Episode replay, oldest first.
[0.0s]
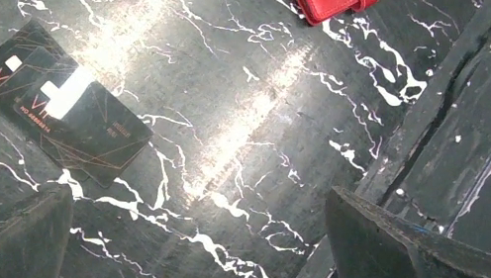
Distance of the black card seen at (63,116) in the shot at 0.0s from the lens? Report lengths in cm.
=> 29.0 centimetres from the camera.
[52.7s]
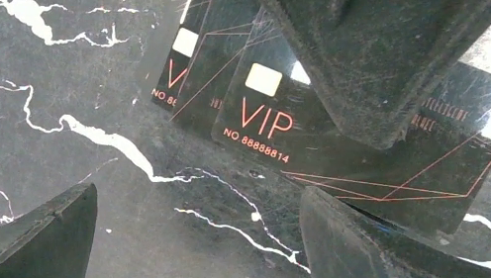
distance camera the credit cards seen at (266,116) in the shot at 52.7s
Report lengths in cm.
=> About 15.5 centimetres from the camera.
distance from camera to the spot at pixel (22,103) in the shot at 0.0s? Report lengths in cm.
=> Depth: 28.2 centimetres.
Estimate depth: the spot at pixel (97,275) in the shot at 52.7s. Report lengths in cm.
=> Maybe 17.9 centimetres.
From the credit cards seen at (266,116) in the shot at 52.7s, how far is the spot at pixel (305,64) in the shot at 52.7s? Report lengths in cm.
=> I'd say 5.7 centimetres.
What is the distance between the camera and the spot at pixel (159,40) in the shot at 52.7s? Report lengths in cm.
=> 16.4 centimetres.
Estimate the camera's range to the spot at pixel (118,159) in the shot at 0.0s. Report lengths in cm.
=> Roughly 30.2 centimetres from the viewpoint.
